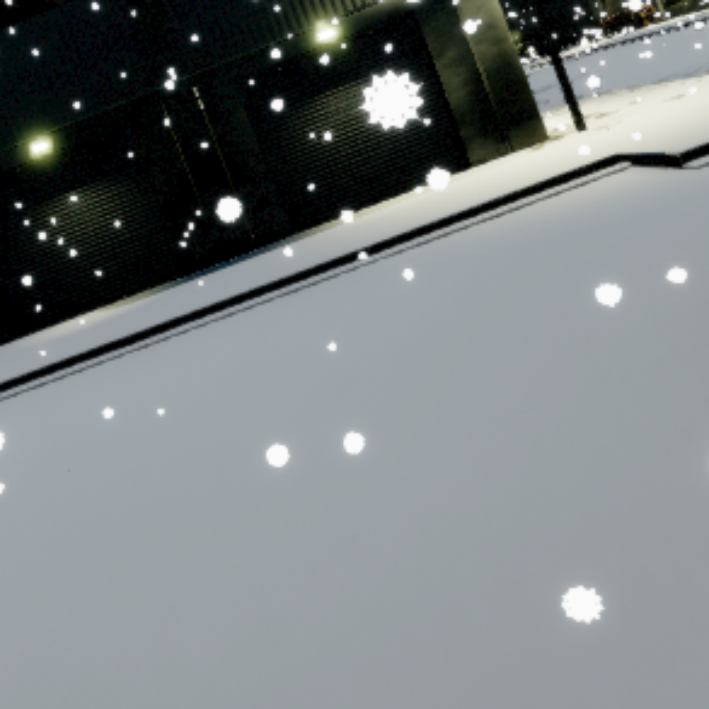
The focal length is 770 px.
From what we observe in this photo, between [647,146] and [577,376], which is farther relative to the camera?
[647,146]

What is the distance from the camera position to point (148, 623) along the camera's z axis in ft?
19.2

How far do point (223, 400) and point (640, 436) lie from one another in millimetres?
5298

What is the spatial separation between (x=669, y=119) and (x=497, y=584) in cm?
1459

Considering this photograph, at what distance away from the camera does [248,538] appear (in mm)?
6571

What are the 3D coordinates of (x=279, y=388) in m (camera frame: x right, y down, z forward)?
(-0.97, 0.37, 9.84)

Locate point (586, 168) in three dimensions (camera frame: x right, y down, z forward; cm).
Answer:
(431, -364, 1546)

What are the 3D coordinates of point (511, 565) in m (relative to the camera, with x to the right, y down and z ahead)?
(0.87, 1.19, 5.32)

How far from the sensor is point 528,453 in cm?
649

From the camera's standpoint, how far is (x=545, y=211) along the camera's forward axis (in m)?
14.1

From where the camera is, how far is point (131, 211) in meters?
20.0

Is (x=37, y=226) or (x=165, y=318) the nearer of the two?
(x=165, y=318)

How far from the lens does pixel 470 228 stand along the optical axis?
14.9 m

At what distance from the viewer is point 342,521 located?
251 inches

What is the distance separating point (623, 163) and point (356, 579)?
12.1m

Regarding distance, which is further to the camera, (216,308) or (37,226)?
(37,226)

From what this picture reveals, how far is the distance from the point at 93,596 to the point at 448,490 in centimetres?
295

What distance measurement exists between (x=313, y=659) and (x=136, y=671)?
49.5 inches

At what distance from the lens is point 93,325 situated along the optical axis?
58.2 feet

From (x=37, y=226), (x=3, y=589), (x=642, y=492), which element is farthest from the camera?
(x=37, y=226)

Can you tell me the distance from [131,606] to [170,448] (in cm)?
305

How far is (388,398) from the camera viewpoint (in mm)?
8428

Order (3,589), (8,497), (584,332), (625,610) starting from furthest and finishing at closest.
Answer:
(8,497)
(584,332)
(3,589)
(625,610)
